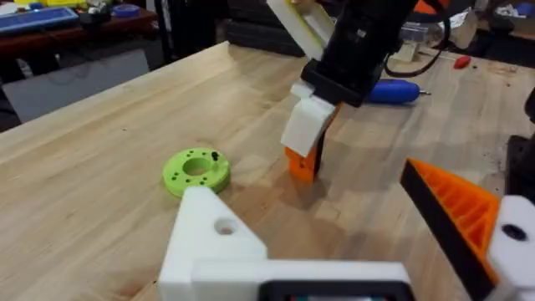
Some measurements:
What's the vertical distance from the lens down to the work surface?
The camera is at 11.5 inches.
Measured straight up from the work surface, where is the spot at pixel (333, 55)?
It's 7.5 inches up.
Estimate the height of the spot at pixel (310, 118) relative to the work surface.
Its height is 4.9 inches.
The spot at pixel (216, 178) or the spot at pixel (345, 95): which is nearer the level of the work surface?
It's the spot at pixel (216, 178).
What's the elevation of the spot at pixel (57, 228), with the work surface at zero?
It's 0.0 inches up.
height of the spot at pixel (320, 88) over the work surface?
Its height is 6.3 inches.
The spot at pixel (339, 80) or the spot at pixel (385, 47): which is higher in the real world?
The spot at pixel (385, 47) is higher.
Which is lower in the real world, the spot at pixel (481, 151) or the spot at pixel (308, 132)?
The spot at pixel (481, 151) is lower.
